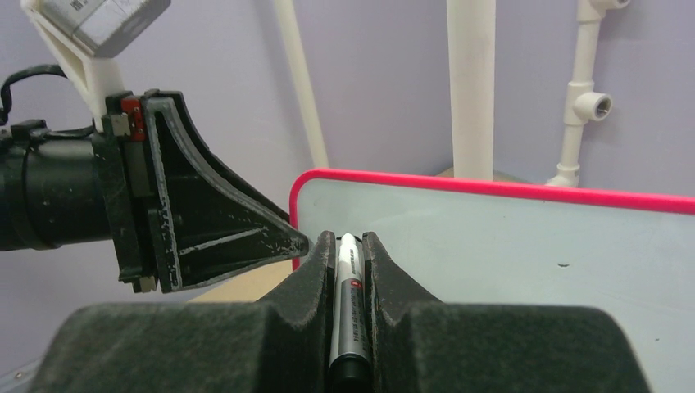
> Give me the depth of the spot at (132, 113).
About 15.6 centimetres
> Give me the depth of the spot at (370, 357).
About 7.9 centimetres
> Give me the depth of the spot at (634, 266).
About 14.0 centimetres
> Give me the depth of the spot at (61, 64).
About 15.0 centimetres
